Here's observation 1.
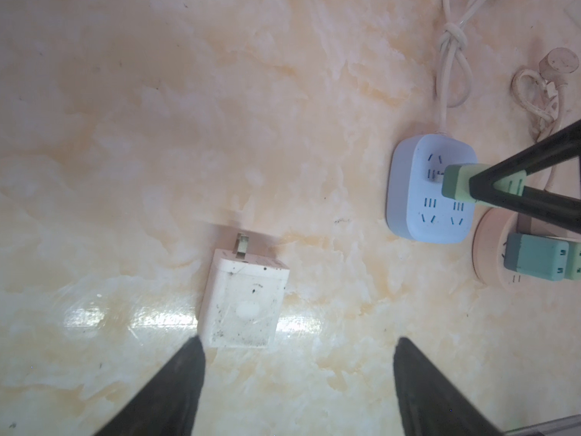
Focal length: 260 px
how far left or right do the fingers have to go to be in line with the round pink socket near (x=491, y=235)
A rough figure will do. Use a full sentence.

The side-to-side move that centers the gripper on the round pink socket near (x=491, y=235) is 239 mm right.

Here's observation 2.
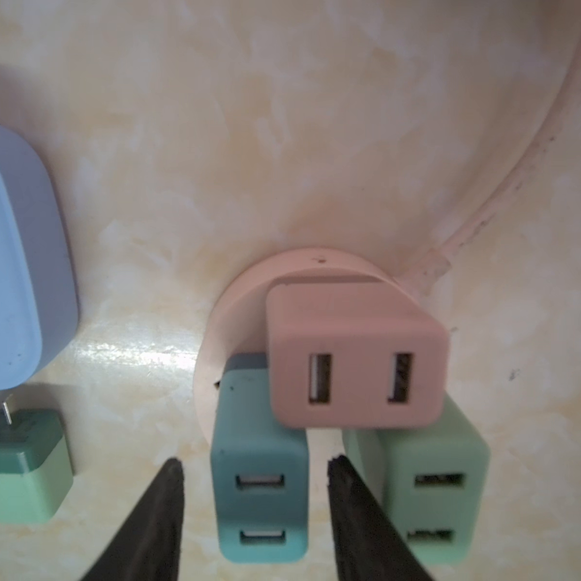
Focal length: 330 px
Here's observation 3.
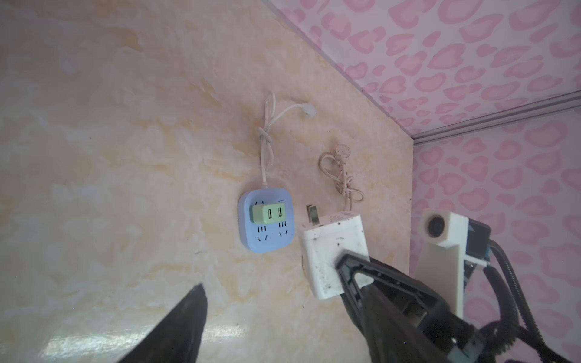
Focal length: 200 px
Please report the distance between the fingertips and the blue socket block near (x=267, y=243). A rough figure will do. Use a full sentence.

From the fingertips, the distance to the blue socket block near (x=267, y=243) comes to 251 mm.

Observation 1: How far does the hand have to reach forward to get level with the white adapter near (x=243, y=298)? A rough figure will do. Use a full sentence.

Measured along the approach axis, the fingertips are short of the white adapter near (x=243, y=298) by 71 mm.

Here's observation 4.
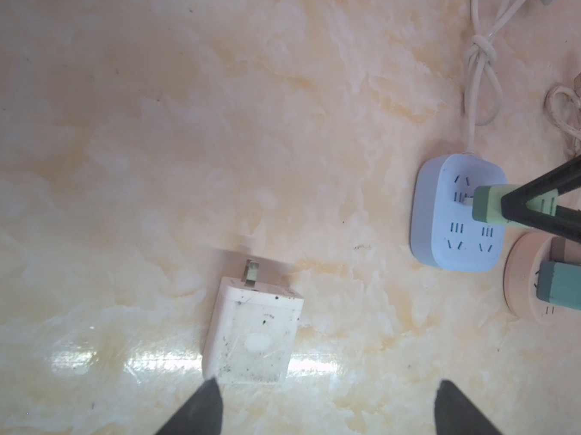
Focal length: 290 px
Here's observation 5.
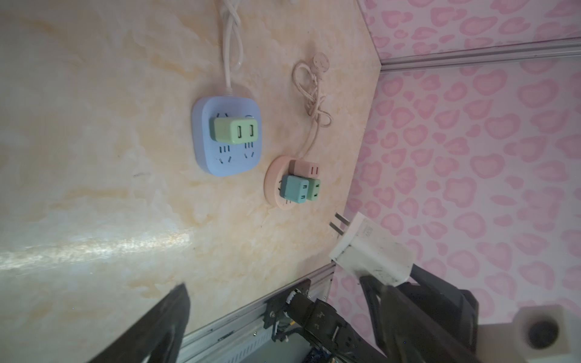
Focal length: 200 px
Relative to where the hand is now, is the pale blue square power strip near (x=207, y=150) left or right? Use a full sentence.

With the gripper as reference, the pale blue square power strip near (x=207, y=150) sits to the left.

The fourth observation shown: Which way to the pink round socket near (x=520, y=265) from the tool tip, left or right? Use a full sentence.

To center on the pink round socket near (x=520, y=265), the arm must translate right.

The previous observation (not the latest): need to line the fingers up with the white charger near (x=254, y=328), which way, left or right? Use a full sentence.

Relative to the gripper, the white charger near (x=254, y=328) is on the left.

